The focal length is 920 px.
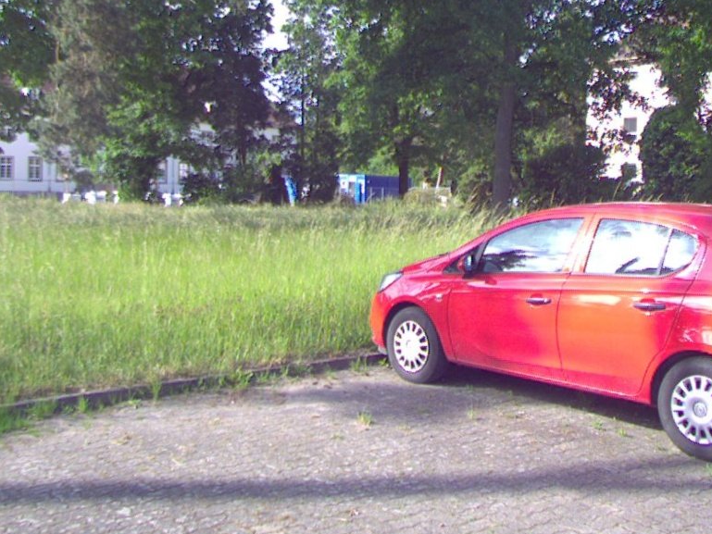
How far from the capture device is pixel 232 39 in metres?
53.5

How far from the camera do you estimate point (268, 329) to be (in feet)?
26.2

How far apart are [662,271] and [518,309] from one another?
1144mm

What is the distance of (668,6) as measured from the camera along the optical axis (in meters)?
26.1

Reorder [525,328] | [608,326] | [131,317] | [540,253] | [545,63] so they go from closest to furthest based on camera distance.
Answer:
[608,326] < [525,328] < [540,253] < [131,317] < [545,63]

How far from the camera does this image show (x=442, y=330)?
23.5ft

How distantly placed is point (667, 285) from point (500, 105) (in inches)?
1030

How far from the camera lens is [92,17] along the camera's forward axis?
20.5 meters

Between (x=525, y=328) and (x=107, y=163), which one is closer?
(x=525, y=328)

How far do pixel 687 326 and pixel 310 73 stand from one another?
181 ft

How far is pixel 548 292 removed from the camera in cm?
642

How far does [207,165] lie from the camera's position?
182ft

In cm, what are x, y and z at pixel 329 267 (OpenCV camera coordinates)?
(-28, 0, 971)

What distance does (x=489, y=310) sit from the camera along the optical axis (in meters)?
6.81

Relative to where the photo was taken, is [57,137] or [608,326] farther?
[57,137]

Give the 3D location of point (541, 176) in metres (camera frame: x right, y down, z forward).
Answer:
(8.00, -3.78, 39.46)

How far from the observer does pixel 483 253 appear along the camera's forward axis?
686cm

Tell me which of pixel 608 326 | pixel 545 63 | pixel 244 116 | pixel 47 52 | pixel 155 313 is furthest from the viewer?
pixel 244 116

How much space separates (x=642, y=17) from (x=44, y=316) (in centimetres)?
2690

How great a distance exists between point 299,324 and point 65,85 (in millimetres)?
15220

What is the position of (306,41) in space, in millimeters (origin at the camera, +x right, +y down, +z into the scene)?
(-2742, -12317, 51380)

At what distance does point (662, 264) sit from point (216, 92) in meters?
47.9

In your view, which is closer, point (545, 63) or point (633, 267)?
point (633, 267)
